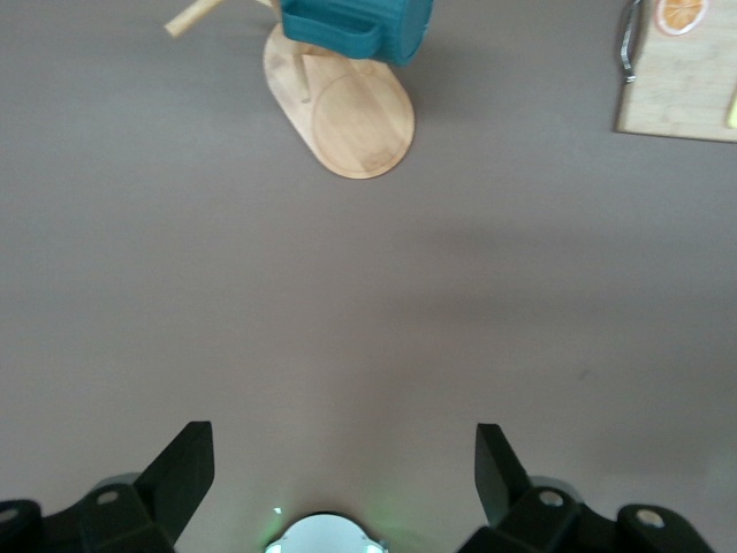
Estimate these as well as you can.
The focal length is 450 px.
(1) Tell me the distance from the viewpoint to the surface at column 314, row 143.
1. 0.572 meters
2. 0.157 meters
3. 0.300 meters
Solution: 1. 0.572 meters
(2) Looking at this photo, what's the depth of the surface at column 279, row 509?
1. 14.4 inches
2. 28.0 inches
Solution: 2. 28.0 inches
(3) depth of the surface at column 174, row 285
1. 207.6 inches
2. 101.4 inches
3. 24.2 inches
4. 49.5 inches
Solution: 3. 24.2 inches
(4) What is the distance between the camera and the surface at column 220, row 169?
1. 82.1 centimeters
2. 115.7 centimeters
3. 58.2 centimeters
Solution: 3. 58.2 centimeters
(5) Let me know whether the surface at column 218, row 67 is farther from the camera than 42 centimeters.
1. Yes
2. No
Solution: 1. Yes
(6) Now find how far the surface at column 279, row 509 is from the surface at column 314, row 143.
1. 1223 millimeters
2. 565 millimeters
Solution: 2. 565 millimeters
